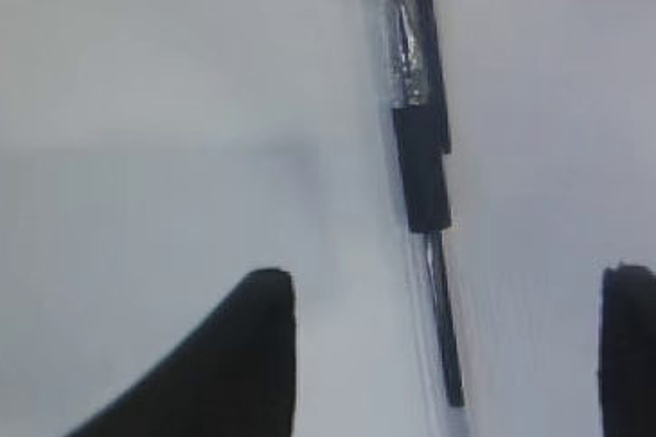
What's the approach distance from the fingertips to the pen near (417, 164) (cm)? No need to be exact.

Approximately 8 cm.

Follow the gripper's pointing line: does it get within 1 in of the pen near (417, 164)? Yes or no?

Yes.

